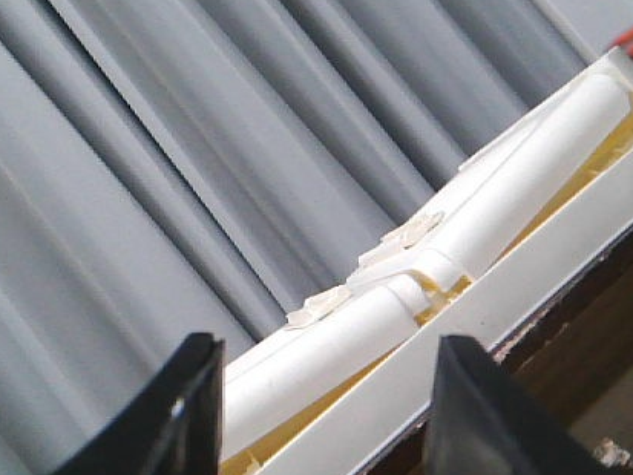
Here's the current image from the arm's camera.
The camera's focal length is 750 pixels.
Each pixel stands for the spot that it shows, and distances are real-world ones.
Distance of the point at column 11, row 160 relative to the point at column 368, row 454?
68.0 cm.
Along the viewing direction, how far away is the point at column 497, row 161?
39.9 cm.
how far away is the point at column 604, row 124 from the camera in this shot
35.7 cm.
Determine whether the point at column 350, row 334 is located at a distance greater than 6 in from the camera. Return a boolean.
True
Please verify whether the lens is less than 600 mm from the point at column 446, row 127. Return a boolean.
False
